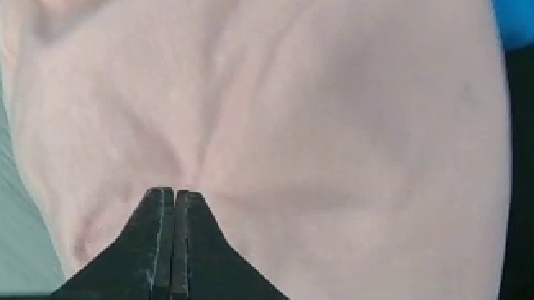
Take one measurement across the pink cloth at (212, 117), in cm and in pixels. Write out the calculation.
Real size ≈ 20.8 cm
Edges: (10, 117), (506, 117)
Size in the image = 506 - 10 = 496 px
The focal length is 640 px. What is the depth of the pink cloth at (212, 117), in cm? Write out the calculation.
Depth = focal length × real size / size in the image = 640 × 20.8 / 496 = 26.8 cm
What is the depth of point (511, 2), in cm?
28.7
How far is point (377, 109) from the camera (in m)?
0.253
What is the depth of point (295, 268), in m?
0.262
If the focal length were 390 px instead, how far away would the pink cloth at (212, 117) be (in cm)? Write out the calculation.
Depth = focal length × real size / size in the image = 390 × 20.8 / 496 = 16.4 cm
